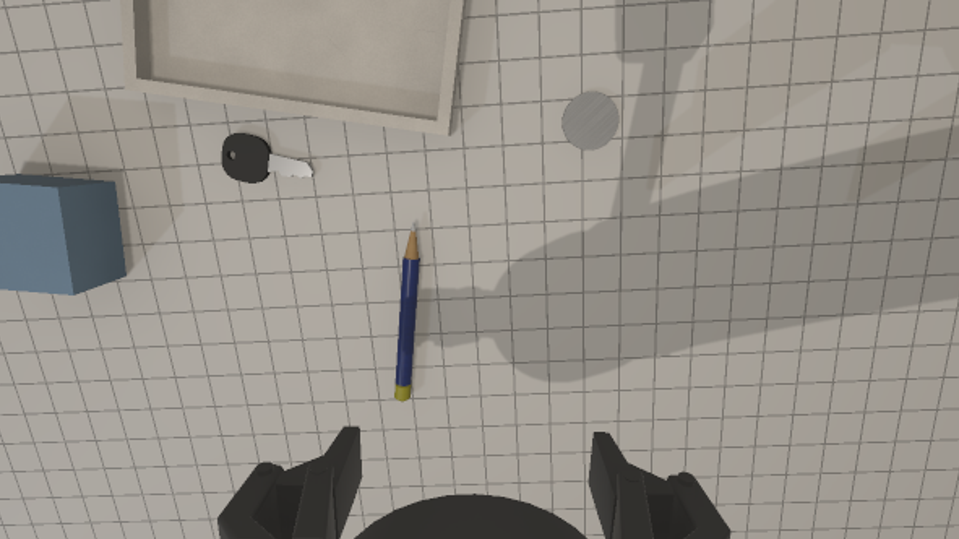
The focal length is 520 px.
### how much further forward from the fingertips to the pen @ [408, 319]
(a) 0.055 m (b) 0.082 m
(b)

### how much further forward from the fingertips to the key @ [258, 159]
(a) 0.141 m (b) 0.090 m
(b)

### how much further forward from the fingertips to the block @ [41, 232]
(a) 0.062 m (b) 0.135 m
(a)

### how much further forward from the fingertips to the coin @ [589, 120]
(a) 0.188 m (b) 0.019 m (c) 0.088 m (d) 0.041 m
(c)

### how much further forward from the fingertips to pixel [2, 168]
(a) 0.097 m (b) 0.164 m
(a)

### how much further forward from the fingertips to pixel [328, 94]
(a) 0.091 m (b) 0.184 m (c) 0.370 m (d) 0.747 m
(a)

